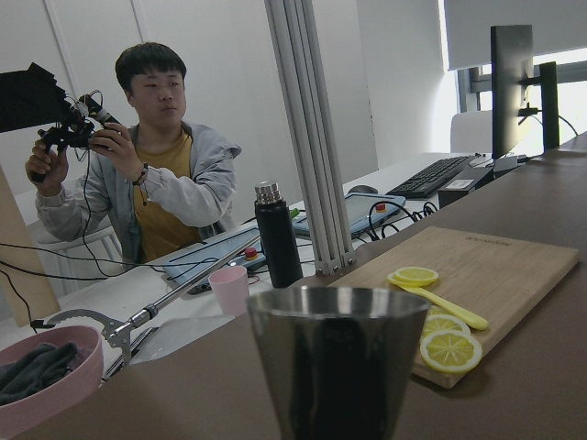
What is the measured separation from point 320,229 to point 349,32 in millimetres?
2110

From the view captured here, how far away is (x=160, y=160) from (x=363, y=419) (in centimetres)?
128.9

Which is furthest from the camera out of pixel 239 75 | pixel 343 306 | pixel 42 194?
pixel 239 75

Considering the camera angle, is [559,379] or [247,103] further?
[247,103]

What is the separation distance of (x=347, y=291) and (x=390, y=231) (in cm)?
90.7

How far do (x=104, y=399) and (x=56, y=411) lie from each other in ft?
0.435

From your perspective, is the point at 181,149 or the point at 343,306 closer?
the point at 343,306

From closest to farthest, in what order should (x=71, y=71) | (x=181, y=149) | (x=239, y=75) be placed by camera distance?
(x=181, y=149) → (x=71, y=71) → (x=239, y=75)

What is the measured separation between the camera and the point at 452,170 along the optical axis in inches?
56.92

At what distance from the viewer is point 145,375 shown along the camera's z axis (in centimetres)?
52.0

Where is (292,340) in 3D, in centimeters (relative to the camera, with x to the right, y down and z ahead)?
(-0.1, 4.0, 14.2)

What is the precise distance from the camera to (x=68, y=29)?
2097 millimetres

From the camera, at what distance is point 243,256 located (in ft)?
3.358

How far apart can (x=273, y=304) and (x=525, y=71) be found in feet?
4.384

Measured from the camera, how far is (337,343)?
0.139 meters

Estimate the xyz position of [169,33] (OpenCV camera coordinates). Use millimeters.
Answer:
(-711, -1076, 2424)

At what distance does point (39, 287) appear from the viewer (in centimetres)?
97.9

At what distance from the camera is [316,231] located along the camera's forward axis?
0.656 m

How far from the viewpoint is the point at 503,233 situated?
0.717 metres

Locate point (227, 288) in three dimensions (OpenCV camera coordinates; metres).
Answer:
(-0.124, 0.123, 0.796)

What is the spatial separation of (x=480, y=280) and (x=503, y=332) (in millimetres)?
110

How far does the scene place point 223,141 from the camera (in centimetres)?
139.1

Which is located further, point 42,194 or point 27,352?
point 42,194
